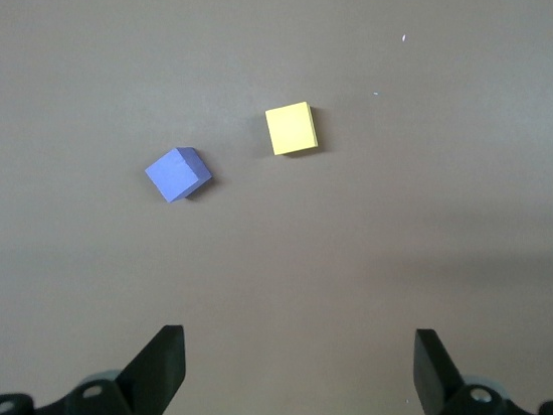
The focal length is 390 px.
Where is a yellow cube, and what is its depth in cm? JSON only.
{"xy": [292, 128], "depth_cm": 54.9}
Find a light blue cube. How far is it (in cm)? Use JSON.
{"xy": [179, 171], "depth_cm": 56.6}
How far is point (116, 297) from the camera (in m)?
0.66
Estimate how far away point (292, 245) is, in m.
0.63
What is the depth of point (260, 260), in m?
0.64
